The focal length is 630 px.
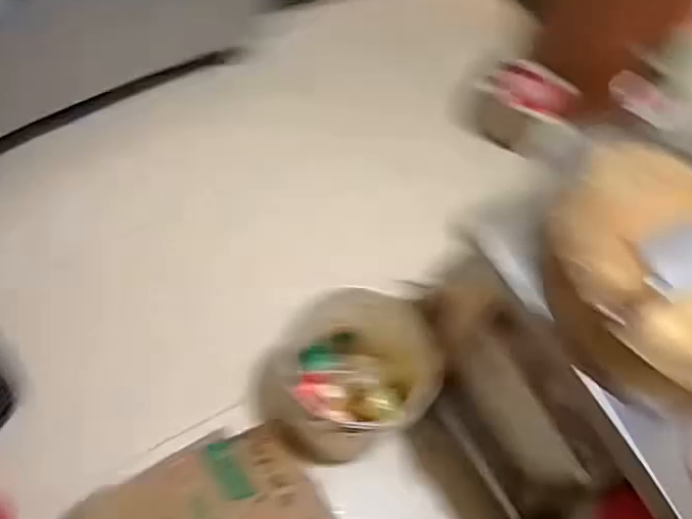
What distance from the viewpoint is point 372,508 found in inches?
52.09

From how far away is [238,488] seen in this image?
1.35 meters

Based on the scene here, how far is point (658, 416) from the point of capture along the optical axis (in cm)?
71.8

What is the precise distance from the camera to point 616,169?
0.83 meters

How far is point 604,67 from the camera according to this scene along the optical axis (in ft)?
5.54

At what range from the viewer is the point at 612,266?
730 mm

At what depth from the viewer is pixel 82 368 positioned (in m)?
1.52

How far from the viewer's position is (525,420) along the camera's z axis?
108.8 cm

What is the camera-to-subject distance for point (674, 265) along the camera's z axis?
0.73 metres
